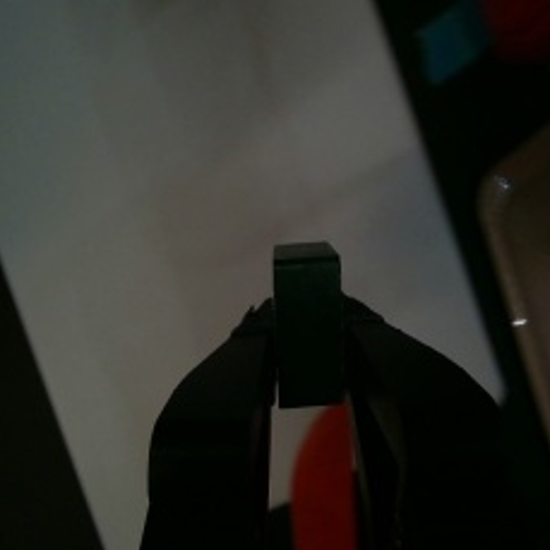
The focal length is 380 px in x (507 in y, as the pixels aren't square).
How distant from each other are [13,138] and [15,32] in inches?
1.97

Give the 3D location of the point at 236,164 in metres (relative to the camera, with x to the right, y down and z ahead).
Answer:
(-0.022, -0.048, 0.220)

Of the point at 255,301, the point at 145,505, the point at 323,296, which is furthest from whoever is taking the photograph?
the point at 145,505

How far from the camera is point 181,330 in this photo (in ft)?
0.775

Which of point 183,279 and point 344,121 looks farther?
point 183,279

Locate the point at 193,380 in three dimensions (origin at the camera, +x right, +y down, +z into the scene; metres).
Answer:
(-0.019, 0.019, 0.089)

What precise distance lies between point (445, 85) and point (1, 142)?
0.916 ft

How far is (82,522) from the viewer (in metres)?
0.266

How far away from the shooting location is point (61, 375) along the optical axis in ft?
0.849

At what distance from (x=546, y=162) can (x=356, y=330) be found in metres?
0.142

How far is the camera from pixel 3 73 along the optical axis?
24.9 centimetres

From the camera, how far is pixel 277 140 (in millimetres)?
214

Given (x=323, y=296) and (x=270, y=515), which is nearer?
(x=323, y=296)

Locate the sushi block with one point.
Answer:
(311, 277)

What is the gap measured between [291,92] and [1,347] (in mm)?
240

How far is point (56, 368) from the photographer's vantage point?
0.850 ft

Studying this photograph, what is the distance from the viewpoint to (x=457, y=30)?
0.189 m

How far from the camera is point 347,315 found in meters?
0.119
